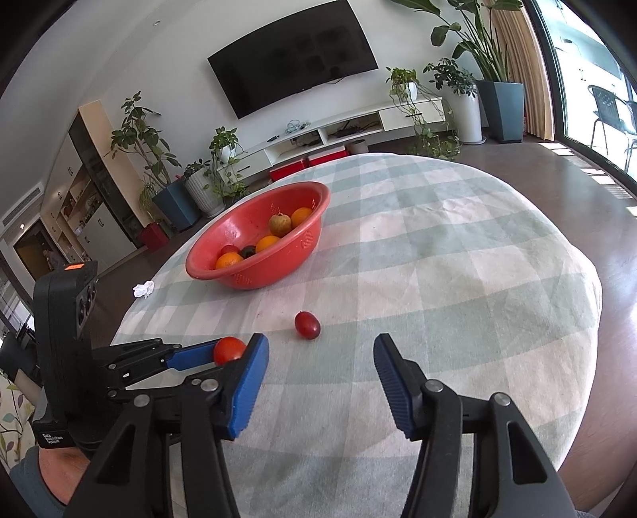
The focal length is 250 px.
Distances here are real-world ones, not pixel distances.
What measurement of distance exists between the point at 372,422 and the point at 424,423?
0.272 ft

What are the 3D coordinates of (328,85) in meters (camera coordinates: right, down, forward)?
(0.080, -1.664, 1.643)

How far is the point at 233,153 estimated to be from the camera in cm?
196.0

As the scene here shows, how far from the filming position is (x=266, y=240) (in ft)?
0.895

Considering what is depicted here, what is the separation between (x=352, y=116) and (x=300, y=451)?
1.958 meters

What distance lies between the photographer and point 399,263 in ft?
0.722

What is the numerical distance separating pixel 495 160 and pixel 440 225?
1640mm

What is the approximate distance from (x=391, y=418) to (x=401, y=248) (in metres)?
0.162

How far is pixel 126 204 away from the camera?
7.664 ft

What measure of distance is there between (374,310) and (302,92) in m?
2.245

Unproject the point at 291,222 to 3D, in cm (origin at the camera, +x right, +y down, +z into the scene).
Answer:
(-3.2, -6.3, 27.9)

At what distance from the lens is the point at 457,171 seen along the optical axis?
31.5 cm

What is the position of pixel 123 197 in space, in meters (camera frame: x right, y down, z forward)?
(-2.450, -0.987, 2.206)

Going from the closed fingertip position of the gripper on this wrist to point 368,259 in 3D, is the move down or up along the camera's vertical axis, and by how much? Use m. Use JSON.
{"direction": "up", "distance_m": 0.054}

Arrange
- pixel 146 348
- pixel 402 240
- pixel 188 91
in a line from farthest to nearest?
pixel 188 91
pixel 402 240
pixel 146 348

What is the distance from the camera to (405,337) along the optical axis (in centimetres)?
16.6

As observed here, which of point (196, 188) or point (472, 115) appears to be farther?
point (196, 188)

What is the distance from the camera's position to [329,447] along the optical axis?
126mm

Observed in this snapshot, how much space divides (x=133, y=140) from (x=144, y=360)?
8.306 feet

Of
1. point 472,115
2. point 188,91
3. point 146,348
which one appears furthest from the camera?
point 188,91

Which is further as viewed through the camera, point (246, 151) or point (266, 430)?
point (246, 151)

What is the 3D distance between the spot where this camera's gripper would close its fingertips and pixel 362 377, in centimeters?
5.1

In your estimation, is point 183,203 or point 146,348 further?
point 183,203

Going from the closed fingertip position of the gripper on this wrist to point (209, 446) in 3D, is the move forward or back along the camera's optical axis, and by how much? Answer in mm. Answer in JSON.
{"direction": "back", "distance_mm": 82}

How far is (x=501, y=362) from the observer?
119mm

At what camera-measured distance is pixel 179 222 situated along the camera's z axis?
235.4 cm

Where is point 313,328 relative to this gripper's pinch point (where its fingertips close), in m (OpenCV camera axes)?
(-0.006, 0.004, 0.060)
